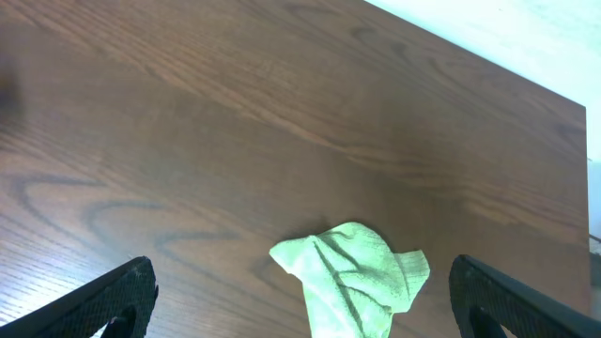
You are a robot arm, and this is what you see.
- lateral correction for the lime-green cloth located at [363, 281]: 8.6cm right.
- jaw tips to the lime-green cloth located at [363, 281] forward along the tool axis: 23.4cm.
